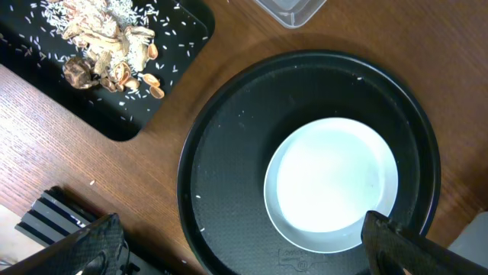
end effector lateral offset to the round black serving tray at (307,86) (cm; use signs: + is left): -8.4
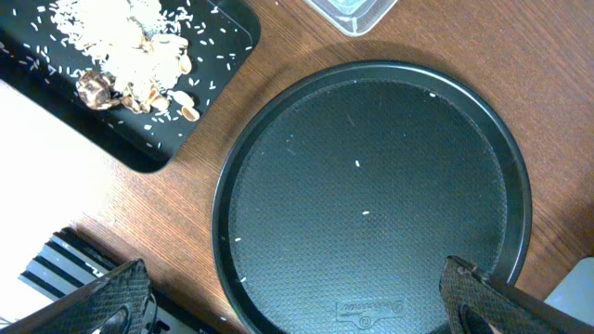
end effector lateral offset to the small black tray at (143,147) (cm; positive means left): 16.4
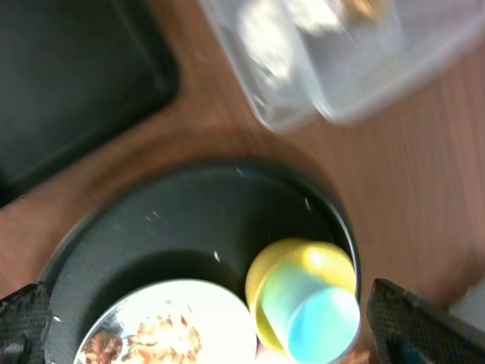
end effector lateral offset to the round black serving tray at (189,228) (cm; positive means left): 2.3
